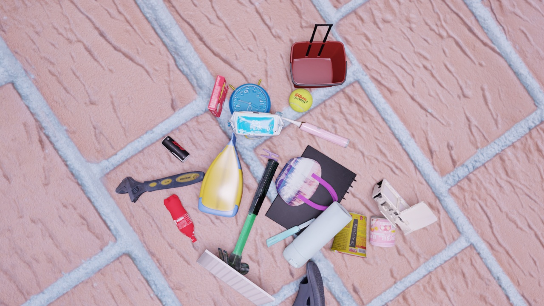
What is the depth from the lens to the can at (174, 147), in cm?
107.1
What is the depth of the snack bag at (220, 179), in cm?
101.2
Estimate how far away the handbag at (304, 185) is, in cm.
105.5
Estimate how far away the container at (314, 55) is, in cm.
101.0
